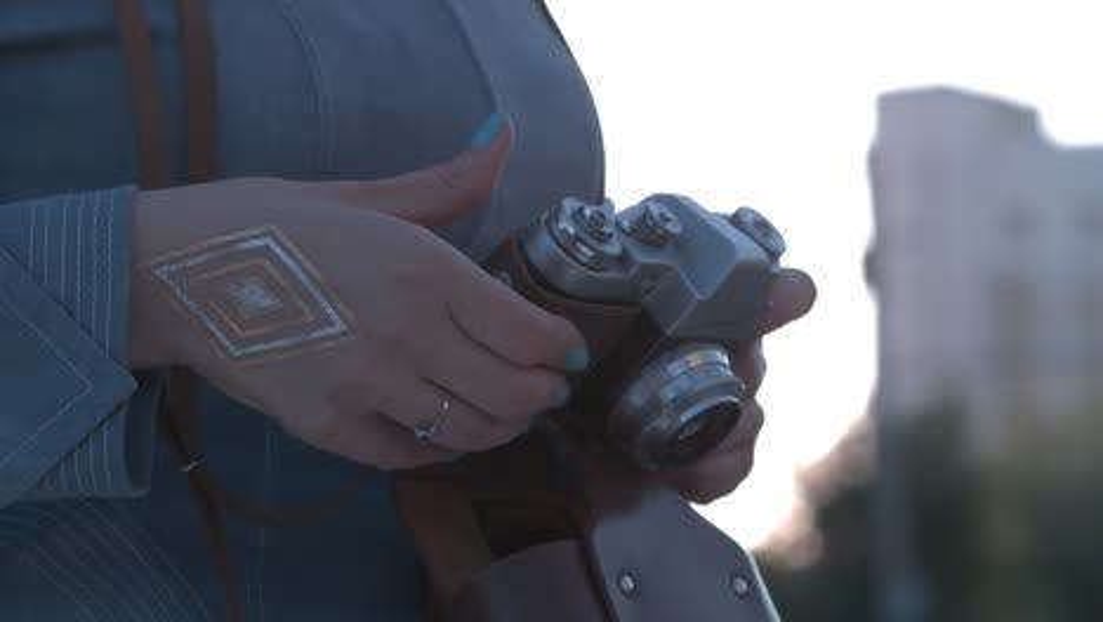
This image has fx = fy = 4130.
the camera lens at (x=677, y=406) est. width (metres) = 0.05
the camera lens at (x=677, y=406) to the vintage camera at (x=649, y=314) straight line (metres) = 0.04
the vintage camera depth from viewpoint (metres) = 1.47
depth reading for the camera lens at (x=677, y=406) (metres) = 1.46
